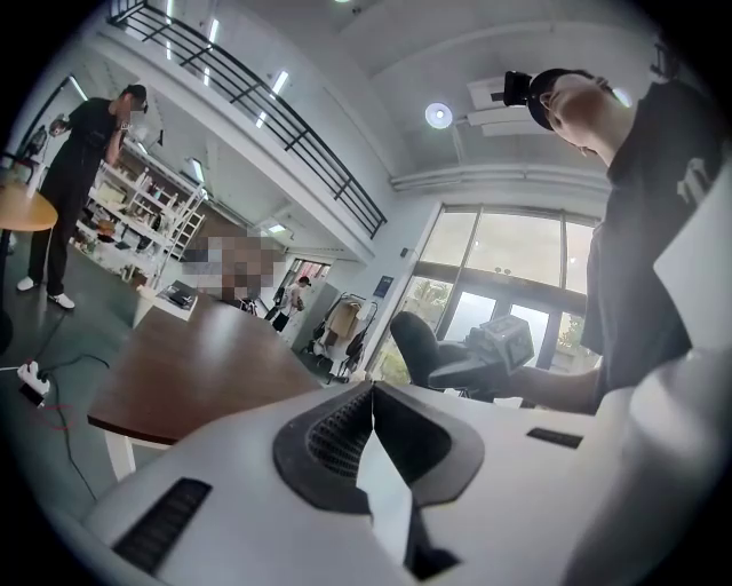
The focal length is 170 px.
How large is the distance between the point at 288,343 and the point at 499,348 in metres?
4.003

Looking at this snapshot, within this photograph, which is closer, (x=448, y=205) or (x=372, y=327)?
(x=372, y=327)

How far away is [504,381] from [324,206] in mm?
3276

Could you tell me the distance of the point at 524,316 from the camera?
2002 millimetres

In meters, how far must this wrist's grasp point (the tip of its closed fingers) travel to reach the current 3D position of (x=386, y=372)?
3.282

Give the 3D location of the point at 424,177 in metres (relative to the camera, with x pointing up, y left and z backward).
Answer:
(2.780, -1.310, -3.545)

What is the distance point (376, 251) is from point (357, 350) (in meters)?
2.268

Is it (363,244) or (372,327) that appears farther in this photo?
(363,244)

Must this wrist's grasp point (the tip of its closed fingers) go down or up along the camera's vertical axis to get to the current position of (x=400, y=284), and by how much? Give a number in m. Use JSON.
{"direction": "up", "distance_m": 0.258}

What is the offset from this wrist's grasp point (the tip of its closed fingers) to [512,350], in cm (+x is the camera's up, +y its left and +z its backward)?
(-3.2, -21.1, -10.3)

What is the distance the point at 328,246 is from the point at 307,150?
256.3cm

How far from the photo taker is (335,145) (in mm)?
2808

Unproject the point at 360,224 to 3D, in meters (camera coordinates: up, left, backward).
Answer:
(1.597, 0.197, -3.767)

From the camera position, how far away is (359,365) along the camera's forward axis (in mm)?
2731

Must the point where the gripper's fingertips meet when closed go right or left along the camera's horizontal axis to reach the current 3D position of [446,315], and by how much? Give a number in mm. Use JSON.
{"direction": "right", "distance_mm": 1243}

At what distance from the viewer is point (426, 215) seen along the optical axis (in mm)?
3532

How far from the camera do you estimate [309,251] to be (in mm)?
5613

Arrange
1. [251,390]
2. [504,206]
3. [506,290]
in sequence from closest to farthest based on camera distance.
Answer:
[251,390] < [506,290] < [504,206]

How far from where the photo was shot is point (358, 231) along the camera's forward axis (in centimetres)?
342.6

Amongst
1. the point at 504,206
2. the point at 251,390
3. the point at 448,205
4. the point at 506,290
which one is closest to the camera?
the point at 251,390

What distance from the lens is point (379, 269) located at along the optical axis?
361.4cm

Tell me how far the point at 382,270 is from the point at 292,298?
194.7cm

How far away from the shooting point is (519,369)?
0.212 m

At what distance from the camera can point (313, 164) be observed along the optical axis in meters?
2.657

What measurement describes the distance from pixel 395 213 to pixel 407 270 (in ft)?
5.787

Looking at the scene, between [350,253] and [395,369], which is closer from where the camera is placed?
[395,369]

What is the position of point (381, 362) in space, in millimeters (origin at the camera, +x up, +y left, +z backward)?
(-1291, -228, -3188)
